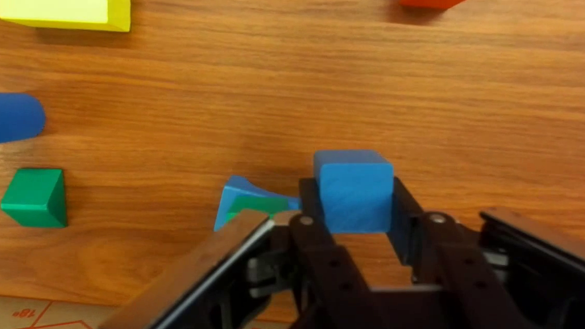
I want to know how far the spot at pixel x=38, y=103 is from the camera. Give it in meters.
0.237 meters
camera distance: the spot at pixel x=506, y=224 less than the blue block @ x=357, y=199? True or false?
true
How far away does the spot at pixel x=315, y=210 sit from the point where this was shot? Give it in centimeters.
13.4 centimeters
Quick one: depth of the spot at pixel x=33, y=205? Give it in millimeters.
230 millimeters
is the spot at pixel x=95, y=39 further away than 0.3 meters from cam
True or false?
false
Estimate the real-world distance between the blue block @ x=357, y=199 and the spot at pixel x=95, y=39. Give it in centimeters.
18.7 centimeters
